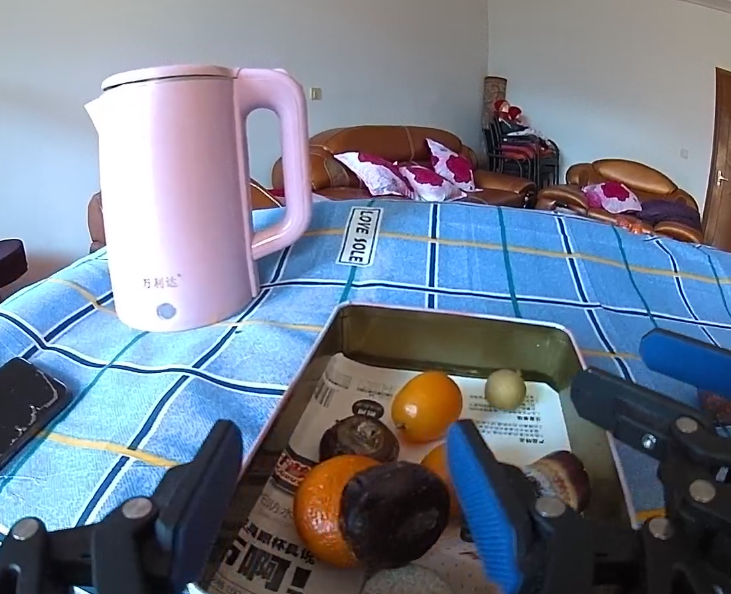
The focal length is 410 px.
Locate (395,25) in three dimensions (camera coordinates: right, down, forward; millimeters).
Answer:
(281, -2296, 2866)

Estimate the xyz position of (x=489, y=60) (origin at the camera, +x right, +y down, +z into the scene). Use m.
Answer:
(1.458, -2.745, 3.974)

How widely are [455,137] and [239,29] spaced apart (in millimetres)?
2138

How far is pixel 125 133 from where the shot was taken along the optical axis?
252 millimetres

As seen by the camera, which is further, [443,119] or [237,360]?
[443,119]

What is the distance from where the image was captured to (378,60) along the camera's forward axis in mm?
2868

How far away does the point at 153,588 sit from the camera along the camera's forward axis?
5.2cm

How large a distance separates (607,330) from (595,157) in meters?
4.138

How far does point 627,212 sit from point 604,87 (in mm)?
1565

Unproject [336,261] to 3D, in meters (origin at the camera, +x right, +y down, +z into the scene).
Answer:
(-0.029, -0.036, 0.409)

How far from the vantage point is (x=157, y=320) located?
0.990 feet

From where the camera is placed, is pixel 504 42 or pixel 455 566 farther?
pixel 504 42

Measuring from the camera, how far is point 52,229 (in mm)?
1598

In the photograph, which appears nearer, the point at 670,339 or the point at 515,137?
the point at 670,339

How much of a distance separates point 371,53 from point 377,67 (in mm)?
131

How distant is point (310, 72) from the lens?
2.484 meters

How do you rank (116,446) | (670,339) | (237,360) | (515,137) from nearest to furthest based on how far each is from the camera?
(670,339)
(116,446)
(237,360)
(515,137)

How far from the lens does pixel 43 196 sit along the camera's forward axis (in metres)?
1.512

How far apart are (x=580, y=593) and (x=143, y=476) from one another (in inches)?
7.53

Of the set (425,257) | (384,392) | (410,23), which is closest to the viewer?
(384,392)

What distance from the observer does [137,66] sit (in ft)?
5.467

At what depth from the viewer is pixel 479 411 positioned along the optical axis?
0.230 m

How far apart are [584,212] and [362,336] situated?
320.6cm
